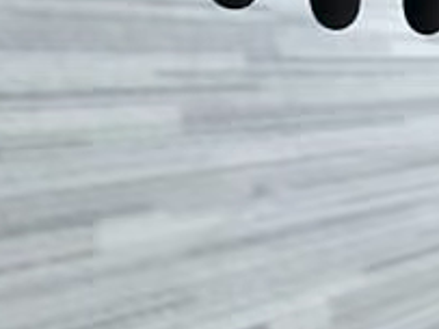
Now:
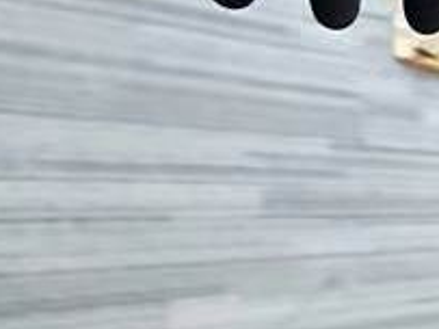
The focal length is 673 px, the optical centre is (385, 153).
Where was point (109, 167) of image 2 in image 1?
[15, 96]
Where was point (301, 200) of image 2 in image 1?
[219, 115]
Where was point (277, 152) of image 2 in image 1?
[189, 70]
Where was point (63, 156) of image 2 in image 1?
out of view
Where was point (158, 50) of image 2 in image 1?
out of view
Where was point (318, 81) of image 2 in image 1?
out of view
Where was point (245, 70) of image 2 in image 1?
out of view
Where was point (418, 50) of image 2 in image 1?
out of view
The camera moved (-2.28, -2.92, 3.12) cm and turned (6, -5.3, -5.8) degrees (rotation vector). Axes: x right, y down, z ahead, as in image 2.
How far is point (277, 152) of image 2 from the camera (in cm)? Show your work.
Match in image 1: (189, 70)
Lens distortion: small
With the camera's turn undone = (189, 70) rotated by (-6, 5.3, 5.8) degrees = (262, 126)
Shift in y = 126 - 152 = -26 px
Pixels from centre = 126 - 153 = -27 px
Depth = (focal length × move down - pixels from centre × move ahead) / shift = (673 × (-2.92) - (-27) × 3.12) / (-26) = (-1965.16 - (-84.24)) / (-26) = -1880.92 / (-26) = 72.3 cm
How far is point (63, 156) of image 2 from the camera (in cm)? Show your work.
Match in image 1: out of view, so can't triangulate
Depth by eye ≈ 59.8 cm
